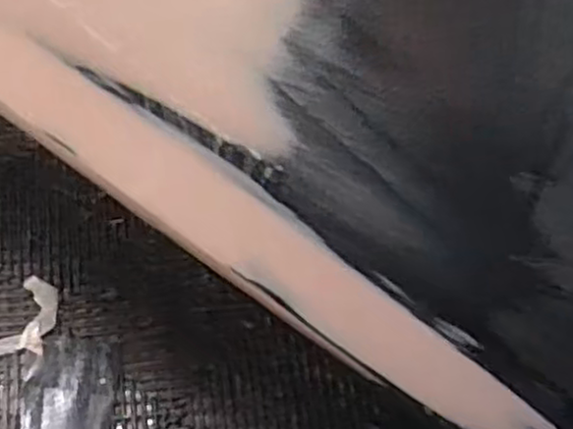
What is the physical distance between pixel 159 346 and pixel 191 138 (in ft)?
1.574

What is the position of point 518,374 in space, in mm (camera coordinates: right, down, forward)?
(146, 102, 481)

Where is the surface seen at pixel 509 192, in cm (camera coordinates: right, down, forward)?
(9.9, -0.9, 34.1)

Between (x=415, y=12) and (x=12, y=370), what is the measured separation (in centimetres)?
74.7

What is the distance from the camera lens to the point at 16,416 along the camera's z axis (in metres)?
0.848

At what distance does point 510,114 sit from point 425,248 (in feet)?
0.437

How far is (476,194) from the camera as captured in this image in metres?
0.356

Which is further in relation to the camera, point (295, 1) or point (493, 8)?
point (295, 1)

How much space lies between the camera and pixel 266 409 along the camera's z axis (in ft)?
2.953

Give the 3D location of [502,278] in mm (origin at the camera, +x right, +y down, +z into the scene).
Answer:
(113, 34, 398)

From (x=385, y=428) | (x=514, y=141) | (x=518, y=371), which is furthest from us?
(x=385, y=428)

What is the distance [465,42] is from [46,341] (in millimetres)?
738

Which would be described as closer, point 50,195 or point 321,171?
point 321,171

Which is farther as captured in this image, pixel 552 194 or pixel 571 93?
pixel 552 194

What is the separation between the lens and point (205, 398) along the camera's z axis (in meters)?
0.891

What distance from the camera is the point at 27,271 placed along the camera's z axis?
934 millimetres

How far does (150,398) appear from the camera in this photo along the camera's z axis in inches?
34.75

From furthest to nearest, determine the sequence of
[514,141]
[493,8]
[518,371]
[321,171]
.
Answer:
[518,371] > [321,171] > [514,141] > [493,8]

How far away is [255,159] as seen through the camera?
46.5 centimetres

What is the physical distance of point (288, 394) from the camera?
0.911 meters

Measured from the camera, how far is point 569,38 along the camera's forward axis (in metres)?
0.266

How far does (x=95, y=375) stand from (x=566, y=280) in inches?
25.88

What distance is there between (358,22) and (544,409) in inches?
12.33
